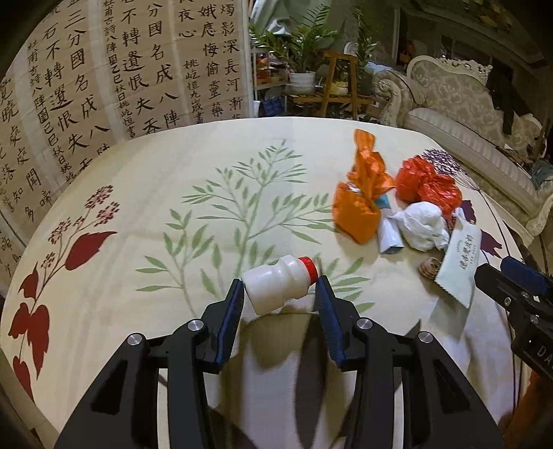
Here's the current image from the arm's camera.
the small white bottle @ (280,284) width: 2 centimetres.
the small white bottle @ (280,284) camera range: 11 centimetres.
